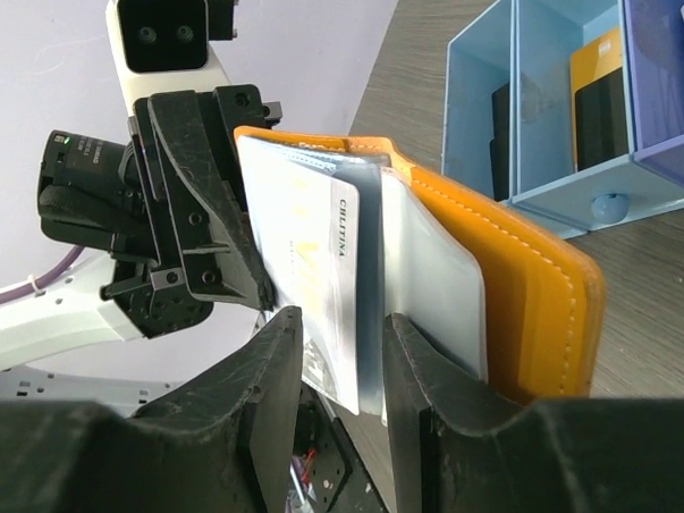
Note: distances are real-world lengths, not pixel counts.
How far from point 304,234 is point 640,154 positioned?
0.174 meters

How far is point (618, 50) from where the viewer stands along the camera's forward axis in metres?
0.312

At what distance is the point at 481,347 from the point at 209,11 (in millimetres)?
221

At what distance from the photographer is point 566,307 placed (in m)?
0.098

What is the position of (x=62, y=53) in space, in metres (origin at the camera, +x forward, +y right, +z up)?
(0.624, -0.353, 0.256)

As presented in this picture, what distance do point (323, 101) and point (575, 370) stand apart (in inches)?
27.99

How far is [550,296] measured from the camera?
3.95 inches

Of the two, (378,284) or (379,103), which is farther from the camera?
(379,103)

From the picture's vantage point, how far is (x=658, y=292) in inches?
11.07

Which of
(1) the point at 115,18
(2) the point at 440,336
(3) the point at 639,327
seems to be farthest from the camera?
(3) the point at 639,327

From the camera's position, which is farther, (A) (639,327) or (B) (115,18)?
(A) (639,327)

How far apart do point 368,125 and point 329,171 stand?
548 millimetres

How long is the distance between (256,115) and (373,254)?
0.462 feet

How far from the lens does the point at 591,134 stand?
1.043 feet

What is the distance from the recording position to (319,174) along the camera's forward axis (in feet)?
0.458

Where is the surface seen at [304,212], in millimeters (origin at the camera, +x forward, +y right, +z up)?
(152, -11, 13)

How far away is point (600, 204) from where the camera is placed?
277mm

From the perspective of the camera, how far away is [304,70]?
28.70 inches

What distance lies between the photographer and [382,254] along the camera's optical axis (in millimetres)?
136

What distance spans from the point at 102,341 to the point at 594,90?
39.8 centimetres

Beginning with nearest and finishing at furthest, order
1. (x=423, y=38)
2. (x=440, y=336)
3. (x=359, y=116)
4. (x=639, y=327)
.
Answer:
(x=440, y=336)
(x=639, y=327)
(x=423, y=38)
(x=359, y=116)

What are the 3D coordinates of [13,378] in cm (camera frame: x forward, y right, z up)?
(44.5, -29.7, -11.0)
